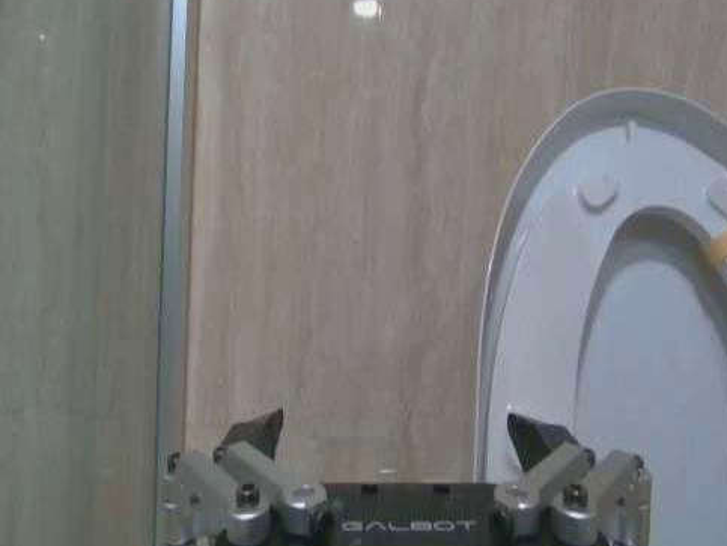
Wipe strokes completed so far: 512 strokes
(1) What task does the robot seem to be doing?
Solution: It seems to be working around a toilet, perhaps cleaning it or moving the seat.
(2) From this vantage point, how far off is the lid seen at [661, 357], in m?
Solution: 0.483 meters
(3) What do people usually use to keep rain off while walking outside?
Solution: An umbrella
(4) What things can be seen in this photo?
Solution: Toilet seat and lid, wall panels, metal strip, robot gripper
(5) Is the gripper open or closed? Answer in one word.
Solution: Open
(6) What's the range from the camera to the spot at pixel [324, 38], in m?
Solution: 0.762 meters
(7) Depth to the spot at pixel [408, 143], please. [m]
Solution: 0.753 meters
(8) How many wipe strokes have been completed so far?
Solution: 512 strokes
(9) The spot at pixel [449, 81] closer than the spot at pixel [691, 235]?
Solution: no
